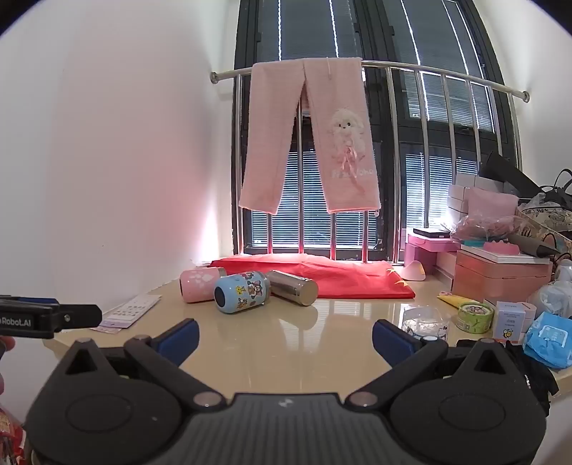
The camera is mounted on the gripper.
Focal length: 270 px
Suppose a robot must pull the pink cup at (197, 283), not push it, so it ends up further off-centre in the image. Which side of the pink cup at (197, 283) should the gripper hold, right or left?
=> Left
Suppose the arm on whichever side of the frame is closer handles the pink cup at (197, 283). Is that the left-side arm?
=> Yes
